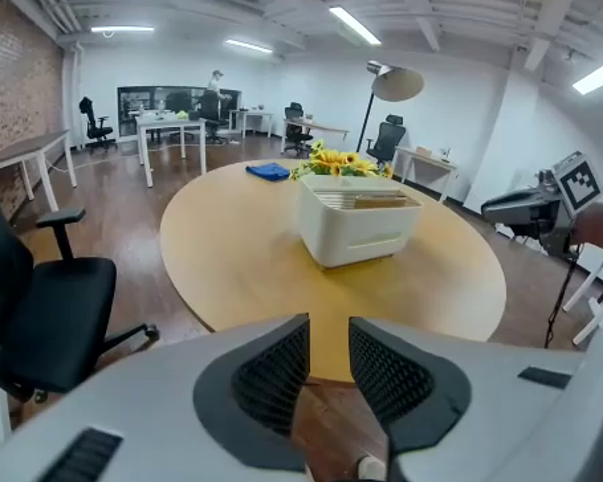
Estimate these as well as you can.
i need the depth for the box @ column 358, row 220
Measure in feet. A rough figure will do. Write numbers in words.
One foot

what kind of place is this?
it's an open office-like room with desks, office chairs and a wooden floor.

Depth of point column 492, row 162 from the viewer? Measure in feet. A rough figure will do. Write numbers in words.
Seven feet

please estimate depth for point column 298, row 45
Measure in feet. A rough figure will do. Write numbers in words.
Eleven feet

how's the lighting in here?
bright, from ceiling strip lights

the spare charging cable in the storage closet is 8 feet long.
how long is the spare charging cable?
8 feet

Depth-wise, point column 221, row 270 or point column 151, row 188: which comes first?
Point column 221, row 270

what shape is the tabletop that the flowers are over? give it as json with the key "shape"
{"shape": "round"}

